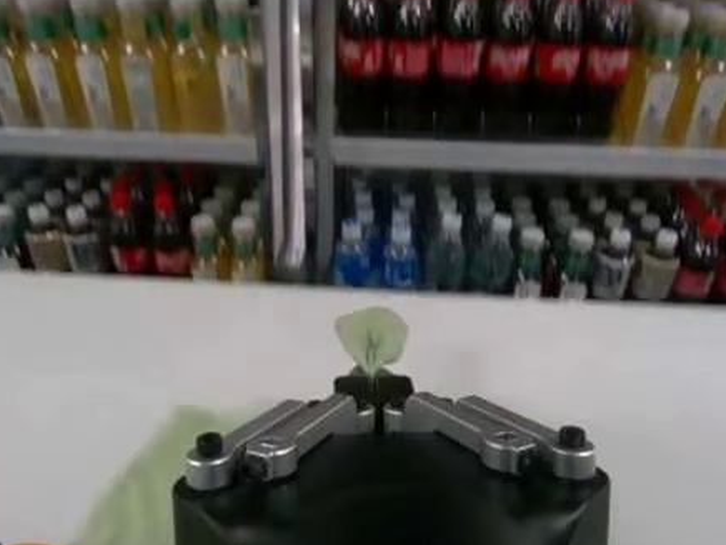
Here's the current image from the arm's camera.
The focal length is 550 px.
Measured from the camera, pixel (573, 167) is 82 cm away.
Measured from the camera, pixel (238, 299) is 33 cm away.
Pixel (87, 300) and pixel (407, 190) sit about 80 cm from each other.
Measured from the camera, the closer of pixel (407, 190) and pixel (448, 164) is pixel (448, 164).
Of the pair pixel (34, 112) and pixel (87, 300), the one farther out is pixel (34, 112).
The distance between the camera and pixel (711, 479) comes out to 23 cm.
